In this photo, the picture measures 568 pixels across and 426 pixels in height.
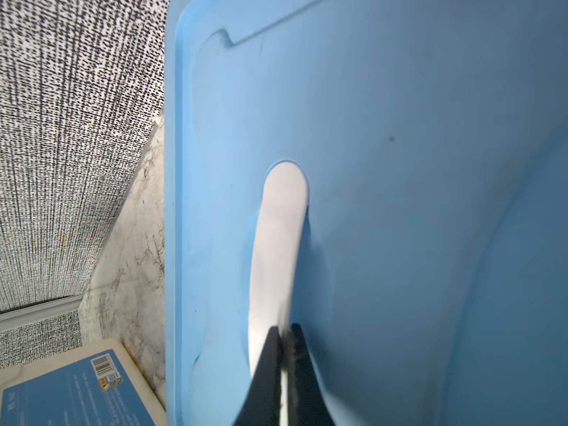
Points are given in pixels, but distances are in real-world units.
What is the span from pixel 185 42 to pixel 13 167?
28.1 cm

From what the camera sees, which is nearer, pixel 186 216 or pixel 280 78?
pixel 280 78

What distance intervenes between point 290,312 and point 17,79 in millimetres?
279

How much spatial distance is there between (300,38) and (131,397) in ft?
1.137

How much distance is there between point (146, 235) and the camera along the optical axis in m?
0.262

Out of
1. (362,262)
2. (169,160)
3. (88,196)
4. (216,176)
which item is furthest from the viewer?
(88,196)

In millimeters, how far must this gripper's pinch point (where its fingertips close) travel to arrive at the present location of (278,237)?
38

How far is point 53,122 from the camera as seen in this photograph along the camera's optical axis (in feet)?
0.761

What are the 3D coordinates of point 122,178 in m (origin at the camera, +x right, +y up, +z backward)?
(-0.232, 0.047, -0.337)

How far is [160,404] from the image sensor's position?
0.841ft

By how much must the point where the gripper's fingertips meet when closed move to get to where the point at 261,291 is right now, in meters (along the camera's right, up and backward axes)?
(-0.007, 0.015, -0.010)

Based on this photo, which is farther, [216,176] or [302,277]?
[216,176]

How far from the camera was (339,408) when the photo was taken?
0.090 meters

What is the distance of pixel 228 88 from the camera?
0.118 m

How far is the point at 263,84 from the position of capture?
104 millimetres

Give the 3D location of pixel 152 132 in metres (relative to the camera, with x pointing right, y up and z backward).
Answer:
(-0.142, 0.081, -0.251)

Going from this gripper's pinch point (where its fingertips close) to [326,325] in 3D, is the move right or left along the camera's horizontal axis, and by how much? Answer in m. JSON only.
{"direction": "right", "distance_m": 0.019}

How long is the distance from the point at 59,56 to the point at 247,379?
0.264m

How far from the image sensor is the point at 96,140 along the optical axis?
0.879 feet

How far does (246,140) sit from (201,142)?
41 mm

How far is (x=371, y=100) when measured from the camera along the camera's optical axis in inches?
3.00

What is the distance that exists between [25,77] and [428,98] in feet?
0.961

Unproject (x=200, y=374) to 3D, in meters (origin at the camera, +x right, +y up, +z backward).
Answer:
(-0.056, -0.101, -0.162)

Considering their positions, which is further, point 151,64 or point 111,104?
point 111,104

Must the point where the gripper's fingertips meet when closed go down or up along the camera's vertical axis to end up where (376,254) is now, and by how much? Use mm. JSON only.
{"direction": "up", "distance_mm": 35}

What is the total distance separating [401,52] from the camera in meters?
0.063

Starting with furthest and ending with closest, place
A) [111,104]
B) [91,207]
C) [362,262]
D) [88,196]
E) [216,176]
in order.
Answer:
[91,207] > [88,196] > [111,104] > [216,176] > [362,262]
